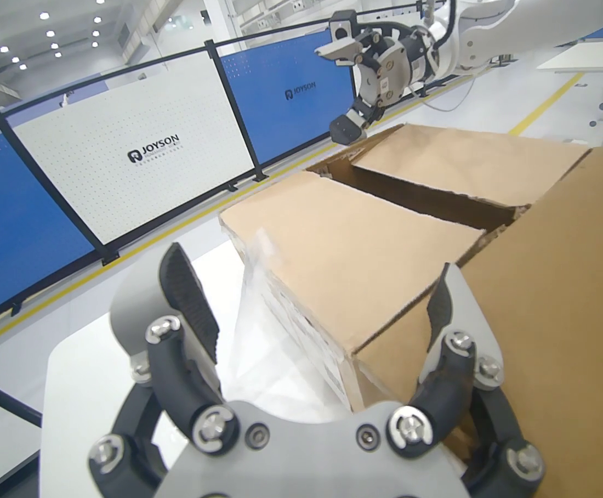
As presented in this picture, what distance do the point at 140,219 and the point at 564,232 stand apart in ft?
8.392

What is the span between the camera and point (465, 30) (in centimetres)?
30.2

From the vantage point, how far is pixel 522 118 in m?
2.270

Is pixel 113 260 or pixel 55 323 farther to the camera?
pixel 113 260

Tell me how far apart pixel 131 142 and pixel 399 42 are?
2.254m

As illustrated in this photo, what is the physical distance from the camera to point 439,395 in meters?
0.068

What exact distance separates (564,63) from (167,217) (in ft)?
9.133

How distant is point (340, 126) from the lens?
0.384m

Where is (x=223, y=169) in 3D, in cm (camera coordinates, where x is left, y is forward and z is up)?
(71.7, 245.4, 74.1)

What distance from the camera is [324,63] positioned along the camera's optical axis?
8.766 ft

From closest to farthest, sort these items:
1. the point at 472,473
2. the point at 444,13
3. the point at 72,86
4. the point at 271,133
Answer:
the point at 472,473, the point at 444,13, the point at 72,86, the point at 271,133

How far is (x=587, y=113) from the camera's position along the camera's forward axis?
2.024 metres

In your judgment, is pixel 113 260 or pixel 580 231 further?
pixel 113 260

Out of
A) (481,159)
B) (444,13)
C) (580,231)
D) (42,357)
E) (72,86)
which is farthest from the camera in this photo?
(72,86)

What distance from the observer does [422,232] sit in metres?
0.167

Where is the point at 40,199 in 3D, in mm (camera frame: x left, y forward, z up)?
(1811, 1784, 340)

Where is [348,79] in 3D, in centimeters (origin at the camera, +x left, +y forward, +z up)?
(-52.1, 289.6, 190.0)

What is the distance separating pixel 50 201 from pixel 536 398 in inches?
101.04

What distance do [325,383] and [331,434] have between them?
0.241 meters

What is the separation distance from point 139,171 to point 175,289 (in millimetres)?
2417

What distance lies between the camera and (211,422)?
61mm

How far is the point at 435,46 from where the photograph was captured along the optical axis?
0.308m

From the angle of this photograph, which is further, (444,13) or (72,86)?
(72,86)
